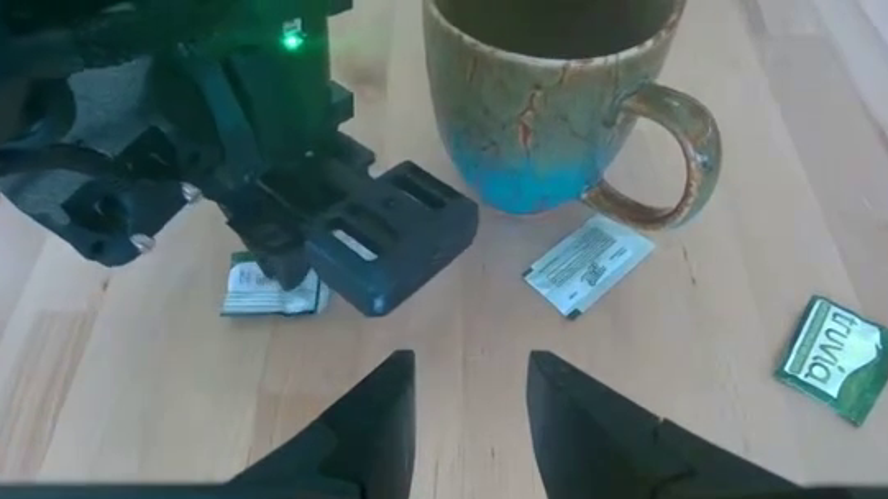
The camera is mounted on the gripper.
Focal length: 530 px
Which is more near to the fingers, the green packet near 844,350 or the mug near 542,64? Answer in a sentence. Of the green packet near 844,350 and the mug near 542,64, the one closer to the gripper's fingertips is the mug.
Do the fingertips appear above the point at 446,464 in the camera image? Yes.
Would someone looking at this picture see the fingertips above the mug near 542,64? No.
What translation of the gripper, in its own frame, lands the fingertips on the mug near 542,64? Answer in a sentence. Move the gripper 2.9 cm right, 6.6 cm up and 10.3 cm forward.
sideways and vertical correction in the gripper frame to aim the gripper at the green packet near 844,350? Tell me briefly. Go 17.7 cm right and 5.0 cm down.
